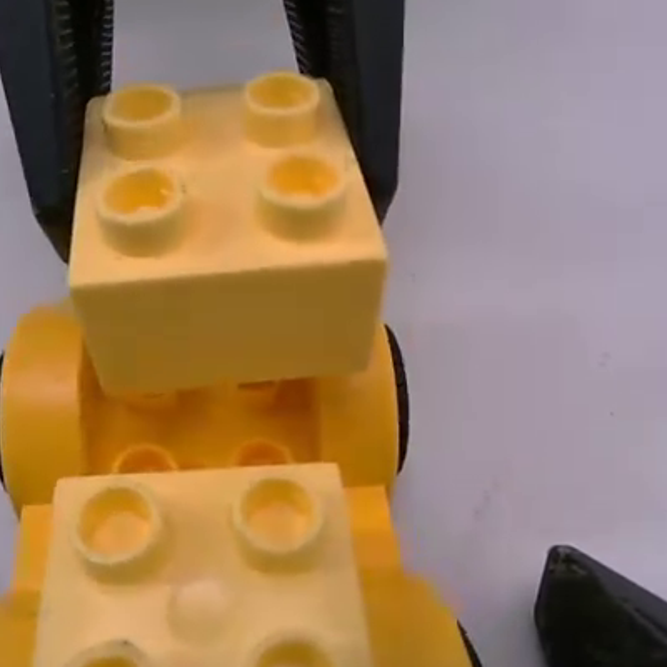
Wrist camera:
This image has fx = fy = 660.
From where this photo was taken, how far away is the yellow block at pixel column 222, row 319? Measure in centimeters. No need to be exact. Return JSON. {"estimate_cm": 7}
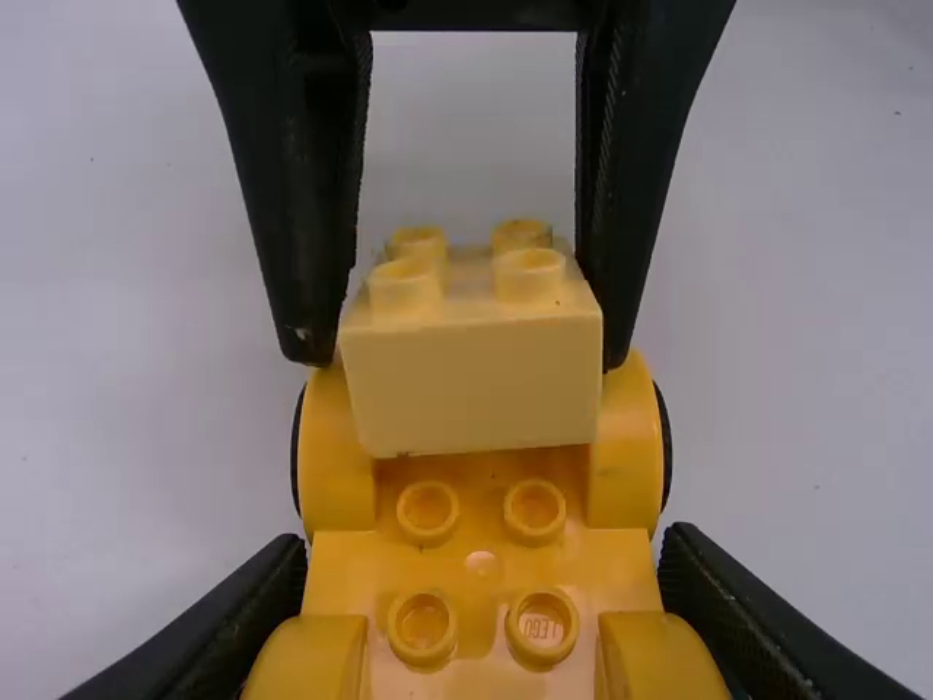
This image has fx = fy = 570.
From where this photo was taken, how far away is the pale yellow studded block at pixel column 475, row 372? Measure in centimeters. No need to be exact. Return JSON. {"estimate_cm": 7}
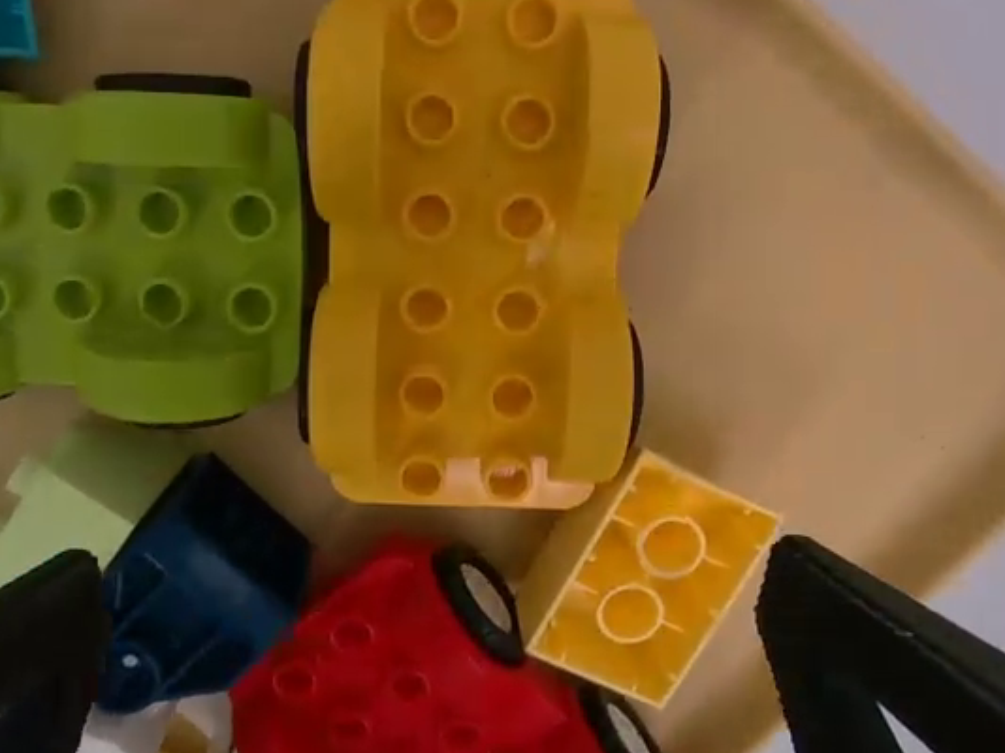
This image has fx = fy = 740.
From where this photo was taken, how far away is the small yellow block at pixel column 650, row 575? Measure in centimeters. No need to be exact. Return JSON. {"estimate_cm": 14}
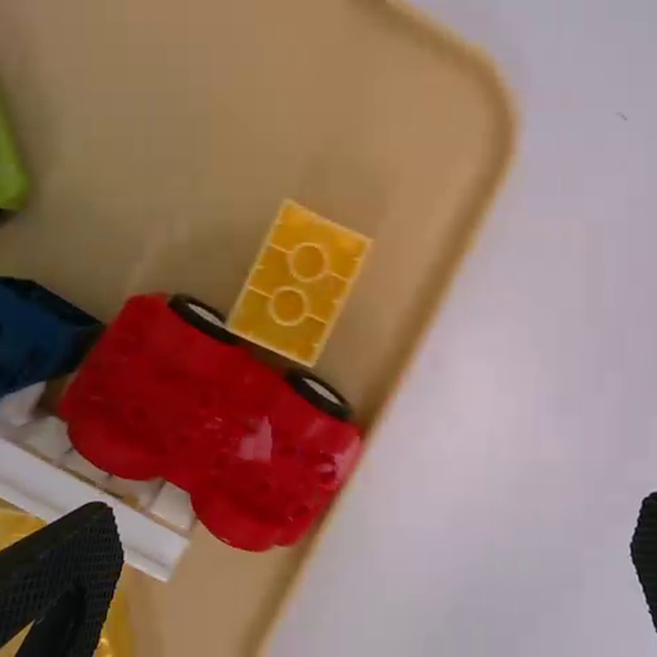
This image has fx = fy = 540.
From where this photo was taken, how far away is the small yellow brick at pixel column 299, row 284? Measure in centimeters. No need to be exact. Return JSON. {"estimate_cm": 18}
